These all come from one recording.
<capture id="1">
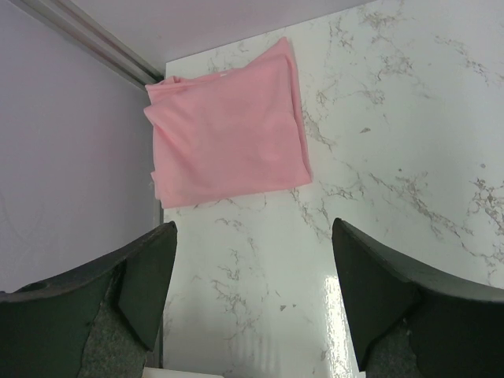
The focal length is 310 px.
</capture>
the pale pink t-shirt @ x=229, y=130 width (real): 20.9cm
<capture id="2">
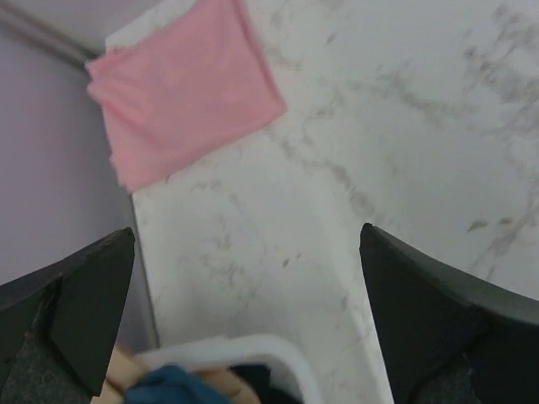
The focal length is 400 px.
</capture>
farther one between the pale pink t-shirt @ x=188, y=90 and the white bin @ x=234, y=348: the pale pink t-shirt
